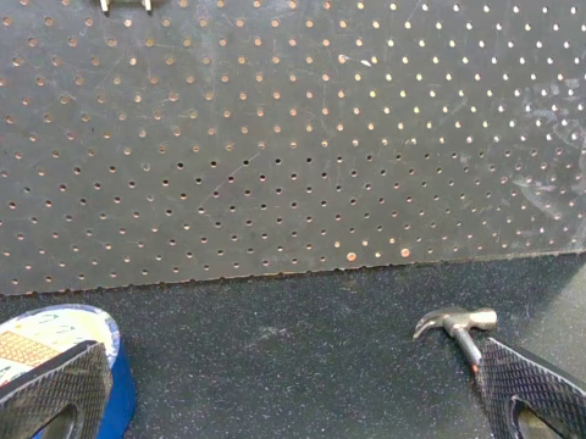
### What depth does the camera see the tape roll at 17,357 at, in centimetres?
23.0

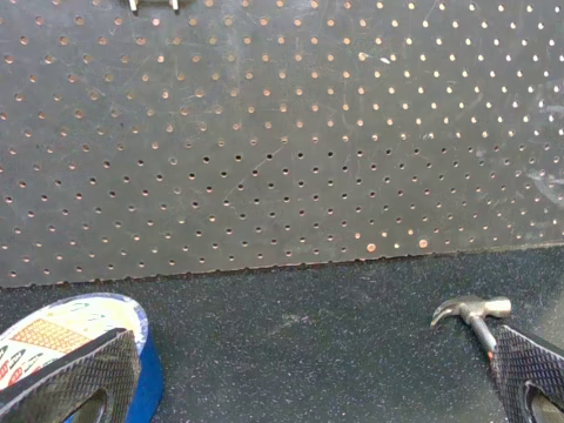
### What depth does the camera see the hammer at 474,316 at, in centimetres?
28.0

